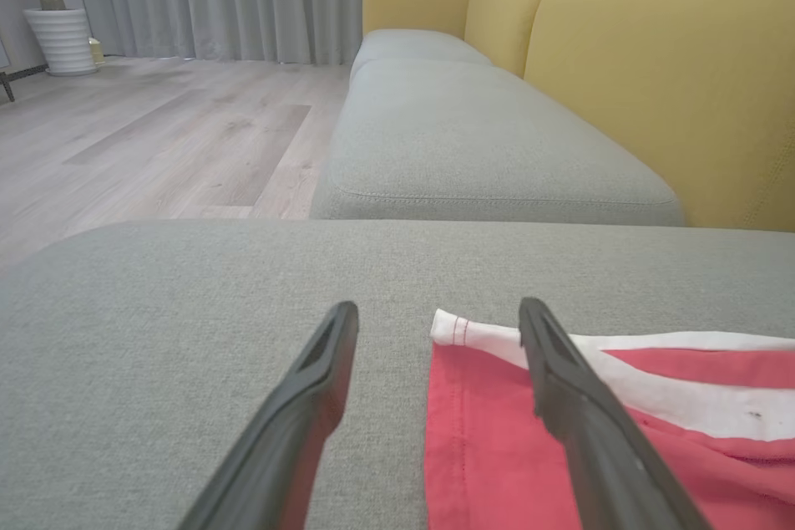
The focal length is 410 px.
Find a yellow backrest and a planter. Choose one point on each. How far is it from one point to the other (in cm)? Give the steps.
Yellow backrest: pixel (767, 72), depth ≈ 52.4 cm
Planter: pixel (58, 26), depth ≈ 230.4 cm
Gap across the image ≈ 296.4 cm
Depth gap = 230.4 - 52.4 = 178.0 cm
Straight-line distance = sqrt(gap across the image^2 + depth gap^2) = sqrt(296.4^2 + 178.0^2) = 345.7 cm
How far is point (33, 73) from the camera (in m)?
2.411
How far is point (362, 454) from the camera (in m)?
0.189
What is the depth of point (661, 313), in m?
0.285
